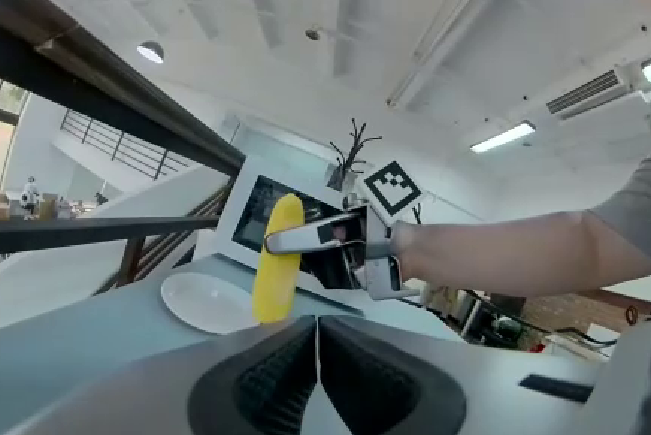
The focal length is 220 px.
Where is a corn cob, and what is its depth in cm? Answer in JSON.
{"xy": [275, 263], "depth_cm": 25.3}
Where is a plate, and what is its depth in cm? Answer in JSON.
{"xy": [206, 304], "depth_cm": 28.6}
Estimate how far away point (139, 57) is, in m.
4.137
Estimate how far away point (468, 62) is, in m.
2.290
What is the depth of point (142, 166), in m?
4.166
